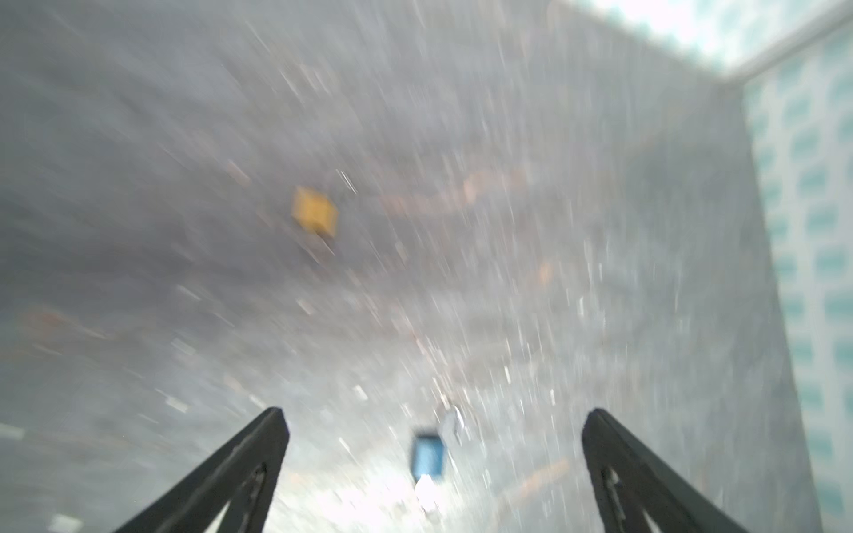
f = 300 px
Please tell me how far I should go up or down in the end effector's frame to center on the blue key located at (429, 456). Down 156 mm
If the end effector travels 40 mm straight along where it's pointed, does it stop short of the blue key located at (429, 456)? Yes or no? Yes
